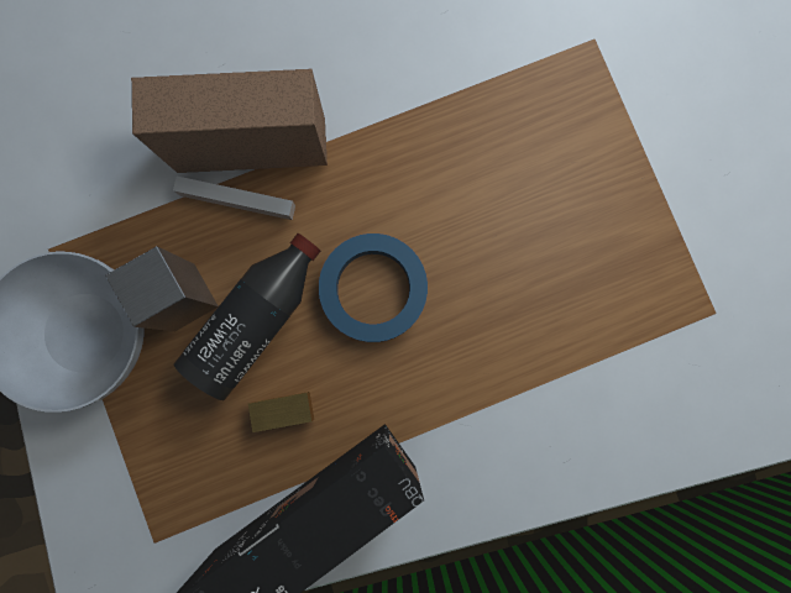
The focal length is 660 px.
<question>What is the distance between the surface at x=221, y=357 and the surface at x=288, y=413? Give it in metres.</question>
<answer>~0.09 m.</answer>
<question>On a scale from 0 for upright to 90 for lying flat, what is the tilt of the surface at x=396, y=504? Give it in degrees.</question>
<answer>~90°.</answer>
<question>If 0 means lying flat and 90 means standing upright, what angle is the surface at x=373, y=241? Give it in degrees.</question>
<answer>~0°.</answer>
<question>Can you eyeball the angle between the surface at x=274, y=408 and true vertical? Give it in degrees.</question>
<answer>~90°.</answer>
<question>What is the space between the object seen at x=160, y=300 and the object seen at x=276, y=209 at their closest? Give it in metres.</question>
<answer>~0.07 m.</answer>
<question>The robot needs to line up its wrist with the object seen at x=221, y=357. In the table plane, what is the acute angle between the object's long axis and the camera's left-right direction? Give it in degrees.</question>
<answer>~53°.</answer>
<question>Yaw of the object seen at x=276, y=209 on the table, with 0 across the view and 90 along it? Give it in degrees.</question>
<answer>~12°.</answer>
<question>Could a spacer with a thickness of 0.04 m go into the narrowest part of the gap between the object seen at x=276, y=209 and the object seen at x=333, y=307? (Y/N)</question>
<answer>Y.</answer>
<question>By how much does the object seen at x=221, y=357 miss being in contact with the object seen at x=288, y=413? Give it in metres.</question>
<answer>~0.02 m.</answer>
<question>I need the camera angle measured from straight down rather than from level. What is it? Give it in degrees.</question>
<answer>~5°.</answer>
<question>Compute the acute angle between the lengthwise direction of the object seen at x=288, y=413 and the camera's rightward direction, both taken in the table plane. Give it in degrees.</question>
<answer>~10°.</answer>
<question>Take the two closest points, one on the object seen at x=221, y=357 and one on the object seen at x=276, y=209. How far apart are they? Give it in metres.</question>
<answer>~0.02 m.</answer>
